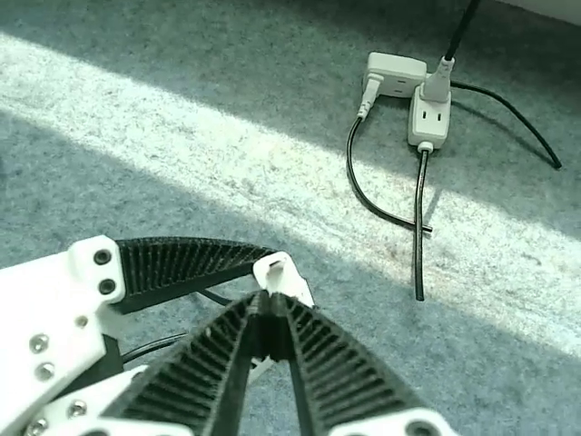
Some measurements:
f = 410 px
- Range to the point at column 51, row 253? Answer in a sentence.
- The camera sees the point at column 51, row 253 at a depth of 0.291 m.
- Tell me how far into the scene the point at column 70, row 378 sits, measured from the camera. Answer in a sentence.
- The point at column 70, row 378 lies at roughly 0.118 m from the camera.
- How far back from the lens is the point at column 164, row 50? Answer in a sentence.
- As far as I can tell, the point at column 164, row 50 is 0.364 m from the camera.
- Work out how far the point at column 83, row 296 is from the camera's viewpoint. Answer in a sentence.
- Along the camera's viewing axis, the point at column 83, row 296 is 0.131 m out.
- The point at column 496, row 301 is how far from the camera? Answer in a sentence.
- The point at column 496, row 301 sits 0.292 m from the camera.
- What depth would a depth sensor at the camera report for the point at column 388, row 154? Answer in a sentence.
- Along the camera's viewing axis, the point at column 388, row 154 is 0.334 m out.
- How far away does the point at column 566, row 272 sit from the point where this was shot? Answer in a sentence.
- The point at column 566, row 272 has a depth from the camera of 0.302 m.
